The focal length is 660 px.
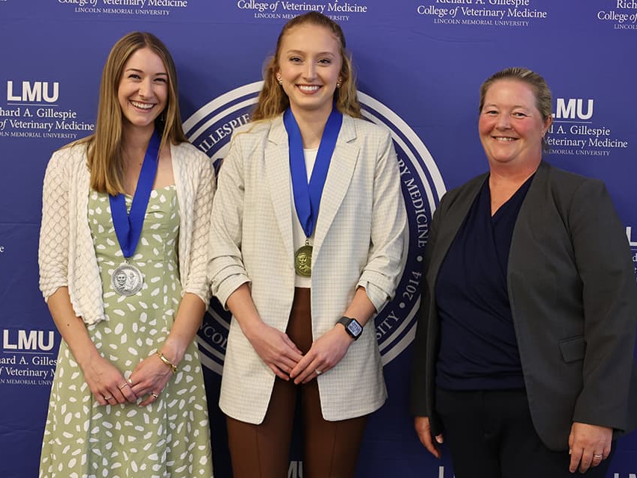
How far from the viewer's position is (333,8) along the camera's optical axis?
2.59 m

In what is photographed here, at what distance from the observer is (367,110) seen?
8.58 feet

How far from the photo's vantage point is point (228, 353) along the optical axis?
7.34 feet

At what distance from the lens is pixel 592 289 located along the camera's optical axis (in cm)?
188

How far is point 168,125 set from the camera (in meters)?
2.38

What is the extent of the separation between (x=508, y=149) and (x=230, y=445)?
1329 mm

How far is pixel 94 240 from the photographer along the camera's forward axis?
2252 millimetres

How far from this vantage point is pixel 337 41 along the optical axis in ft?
7.37

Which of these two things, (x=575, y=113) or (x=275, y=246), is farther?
(x=575, y=113)

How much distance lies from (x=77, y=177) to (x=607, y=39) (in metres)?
2.06

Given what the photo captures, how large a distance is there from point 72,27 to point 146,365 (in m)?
1.39

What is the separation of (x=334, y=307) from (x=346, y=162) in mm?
484

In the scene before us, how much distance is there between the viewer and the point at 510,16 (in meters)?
2.60

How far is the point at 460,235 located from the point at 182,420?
1.14 meters

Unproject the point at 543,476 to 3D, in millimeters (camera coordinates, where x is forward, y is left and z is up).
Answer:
(1920, -650, -686)

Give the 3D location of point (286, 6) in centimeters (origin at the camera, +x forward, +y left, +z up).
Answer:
(260, 13, 92)

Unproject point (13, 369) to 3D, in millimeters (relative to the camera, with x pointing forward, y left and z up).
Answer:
(2699, 1251, -534)

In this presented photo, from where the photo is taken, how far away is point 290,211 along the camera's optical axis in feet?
7.10

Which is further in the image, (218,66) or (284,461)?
(218,66)

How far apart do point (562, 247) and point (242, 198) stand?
1.04 meters
